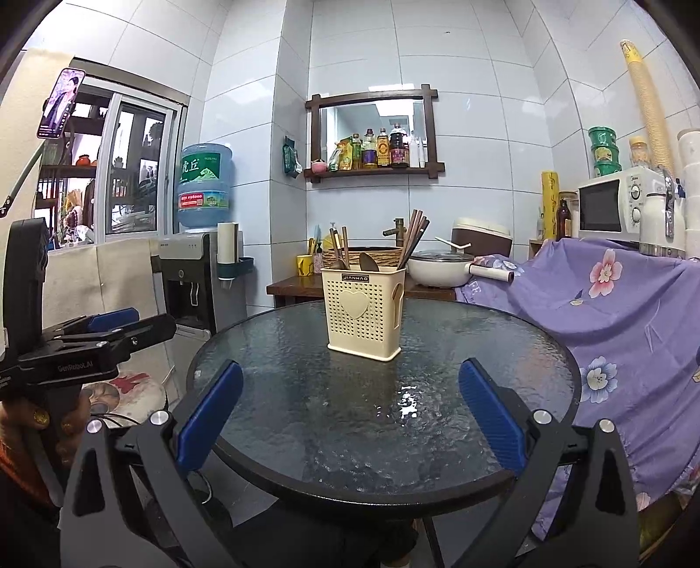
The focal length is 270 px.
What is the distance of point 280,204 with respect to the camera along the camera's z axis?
1254mm

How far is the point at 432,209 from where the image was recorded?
136.2 centimetres

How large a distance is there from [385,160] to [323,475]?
1.38 metres

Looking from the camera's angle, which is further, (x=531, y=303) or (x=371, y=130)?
(x=371, y=130)

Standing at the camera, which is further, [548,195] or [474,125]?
[474,125]

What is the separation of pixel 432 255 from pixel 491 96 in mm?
1096

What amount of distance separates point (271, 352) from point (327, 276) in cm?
18.6

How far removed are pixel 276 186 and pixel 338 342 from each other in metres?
0.96

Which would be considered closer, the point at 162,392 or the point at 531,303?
the point at 162,392

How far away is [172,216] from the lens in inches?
45.18

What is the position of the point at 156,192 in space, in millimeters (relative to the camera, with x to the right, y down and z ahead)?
(-982, -457, 1054)

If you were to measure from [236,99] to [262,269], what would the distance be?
0.95 m

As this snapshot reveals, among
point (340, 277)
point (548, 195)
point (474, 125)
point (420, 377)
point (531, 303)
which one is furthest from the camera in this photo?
point (474, 125)

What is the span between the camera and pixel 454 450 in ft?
0.76

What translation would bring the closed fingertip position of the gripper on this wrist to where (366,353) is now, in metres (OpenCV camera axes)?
(0.029, 0.089, 0.341)

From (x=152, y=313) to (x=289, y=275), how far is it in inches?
28.95

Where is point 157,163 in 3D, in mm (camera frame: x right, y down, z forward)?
(-989, -616, 1024)

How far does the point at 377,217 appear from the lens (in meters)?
1.45

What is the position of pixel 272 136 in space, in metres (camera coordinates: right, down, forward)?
(-0.369, -0.695, 1.112)

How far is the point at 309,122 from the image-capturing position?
1.43 meters

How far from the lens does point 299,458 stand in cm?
23.1

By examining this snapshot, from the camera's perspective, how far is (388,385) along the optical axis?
38.0 centimetres

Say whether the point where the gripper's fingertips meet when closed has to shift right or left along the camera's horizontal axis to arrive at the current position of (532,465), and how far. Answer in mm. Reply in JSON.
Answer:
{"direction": "right", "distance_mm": 48}

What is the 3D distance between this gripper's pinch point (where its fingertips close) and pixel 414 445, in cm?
19.7

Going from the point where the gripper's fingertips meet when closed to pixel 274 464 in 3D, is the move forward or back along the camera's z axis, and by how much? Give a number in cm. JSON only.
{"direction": "forward", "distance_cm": 9.0}

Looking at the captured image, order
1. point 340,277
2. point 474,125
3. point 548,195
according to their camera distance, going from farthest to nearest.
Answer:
point 474,125 → point 548,195 → point 340,277

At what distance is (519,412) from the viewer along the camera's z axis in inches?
2.78
